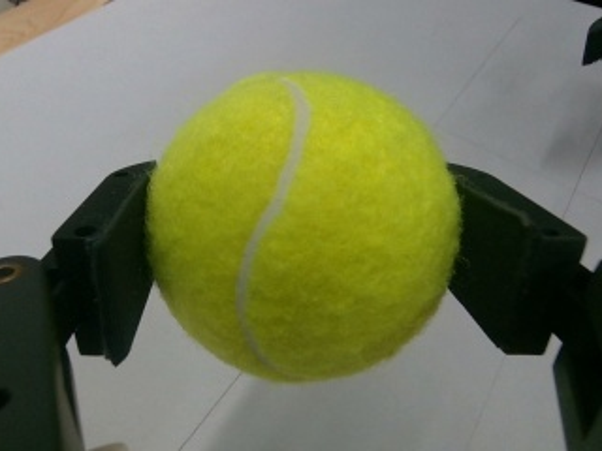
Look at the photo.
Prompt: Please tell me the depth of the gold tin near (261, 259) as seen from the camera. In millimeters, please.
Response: I'd need a view that shows the gold tin, and this one doesn't.

